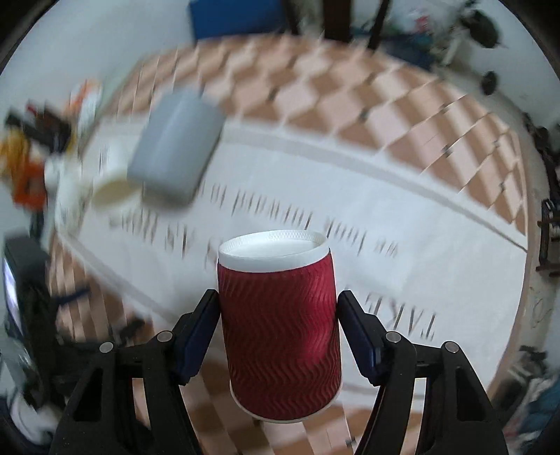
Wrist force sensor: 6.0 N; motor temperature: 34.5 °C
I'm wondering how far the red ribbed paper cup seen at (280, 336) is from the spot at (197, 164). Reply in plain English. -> The spot at (197, 164) and the red ribbed paper cup seen at (280, 336) sit about 17.8 cm from each other.
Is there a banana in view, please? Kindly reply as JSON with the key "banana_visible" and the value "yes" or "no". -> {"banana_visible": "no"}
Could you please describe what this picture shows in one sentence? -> A black two-fingered gripper is at a red ribbed cup-like object with a pale end, above a white surface with a brown and white diamond-patterned border, with other items blurred in the background.
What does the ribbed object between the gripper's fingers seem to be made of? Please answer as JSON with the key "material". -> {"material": "paper"}
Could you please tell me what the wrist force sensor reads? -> It reads 6.0 N.
